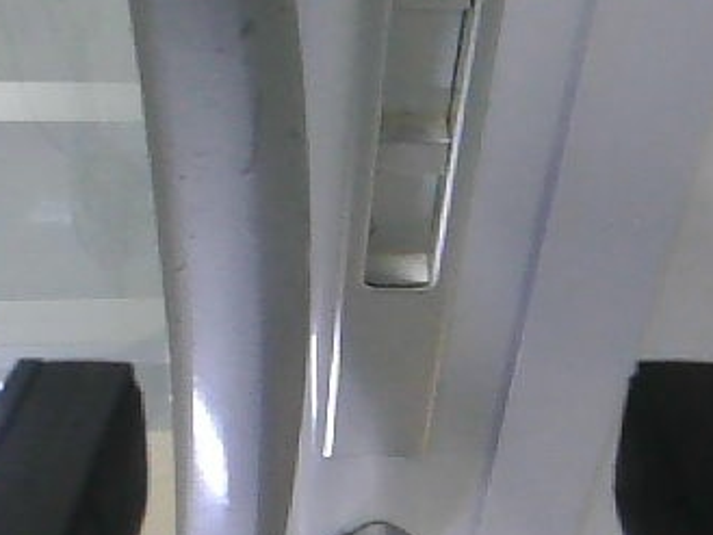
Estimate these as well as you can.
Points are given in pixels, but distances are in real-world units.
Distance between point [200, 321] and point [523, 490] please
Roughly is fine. Approx. 148 mm
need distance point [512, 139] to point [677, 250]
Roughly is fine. Approx. 51 mm
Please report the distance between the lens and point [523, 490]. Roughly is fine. Approx. 291 mm
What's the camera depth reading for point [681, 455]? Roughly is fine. Approx. 94 mm
